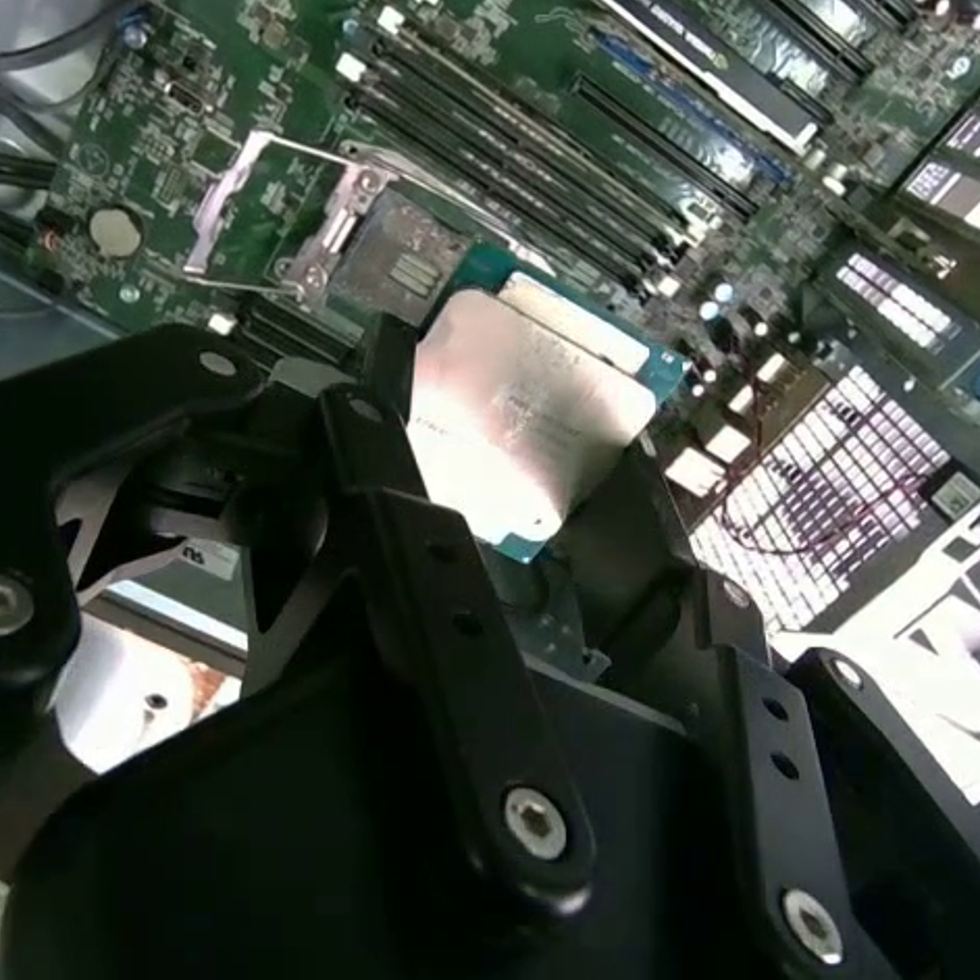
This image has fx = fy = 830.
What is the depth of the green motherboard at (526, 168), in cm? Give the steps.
Actual size ~ 33.9 cm
Edge pixels: (61, 168), (906, 168)
Size in pixels = 906 - 61 = 845 px
Depth = focal length * actual size / size in pixels = 830 * 33.9 / 845 = 33.3 cm
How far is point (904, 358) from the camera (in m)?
0.281
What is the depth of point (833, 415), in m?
0.329
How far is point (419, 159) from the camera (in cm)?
32.5
